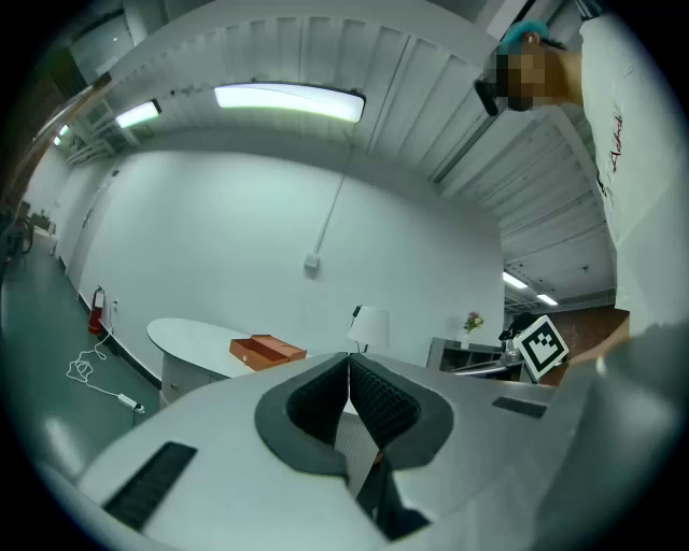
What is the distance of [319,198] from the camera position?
3.985 feet

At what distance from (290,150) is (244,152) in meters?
0.459

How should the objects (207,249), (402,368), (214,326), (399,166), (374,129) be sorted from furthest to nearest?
(399,166) → (374,129) → (207,249) → (214,326) → (402,368)

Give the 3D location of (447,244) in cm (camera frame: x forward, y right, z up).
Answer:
(135.3, 92.2, 26.4)

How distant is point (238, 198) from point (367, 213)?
3.471 ft

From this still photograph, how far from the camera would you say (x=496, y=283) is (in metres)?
1.392

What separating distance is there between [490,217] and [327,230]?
2072 mm

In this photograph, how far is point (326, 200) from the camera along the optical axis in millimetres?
1221

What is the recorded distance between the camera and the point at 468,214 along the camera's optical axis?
1.533 meters

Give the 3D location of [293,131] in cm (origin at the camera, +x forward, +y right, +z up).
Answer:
(134.5, -56.7, 149.3)

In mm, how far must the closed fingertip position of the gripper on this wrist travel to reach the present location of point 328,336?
961

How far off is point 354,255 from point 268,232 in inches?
25.26

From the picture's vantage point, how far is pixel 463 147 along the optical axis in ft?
3.456

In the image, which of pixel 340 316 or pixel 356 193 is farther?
pixel 356 193

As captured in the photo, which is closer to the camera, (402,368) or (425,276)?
(402,368)

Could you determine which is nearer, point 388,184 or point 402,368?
point 402,368

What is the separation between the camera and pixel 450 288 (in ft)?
4.103

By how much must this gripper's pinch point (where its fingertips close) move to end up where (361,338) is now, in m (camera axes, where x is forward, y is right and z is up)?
(0.587, 0.054, -0.239)

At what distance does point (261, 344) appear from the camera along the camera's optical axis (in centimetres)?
65.5

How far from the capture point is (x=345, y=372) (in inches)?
3.86

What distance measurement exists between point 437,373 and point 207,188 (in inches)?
71.19

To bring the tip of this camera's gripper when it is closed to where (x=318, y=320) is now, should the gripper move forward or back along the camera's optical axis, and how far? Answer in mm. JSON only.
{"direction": "forward", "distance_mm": 899}

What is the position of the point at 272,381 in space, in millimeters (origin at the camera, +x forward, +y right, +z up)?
(65, -35, -51)

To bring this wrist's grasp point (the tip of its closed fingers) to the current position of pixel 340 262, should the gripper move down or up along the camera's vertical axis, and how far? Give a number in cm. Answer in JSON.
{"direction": "up", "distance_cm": 13.3}

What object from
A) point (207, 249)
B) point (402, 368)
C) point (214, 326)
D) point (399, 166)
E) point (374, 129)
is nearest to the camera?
point (402, 368)

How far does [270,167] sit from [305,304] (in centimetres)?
122.8

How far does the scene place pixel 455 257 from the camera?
1341mm
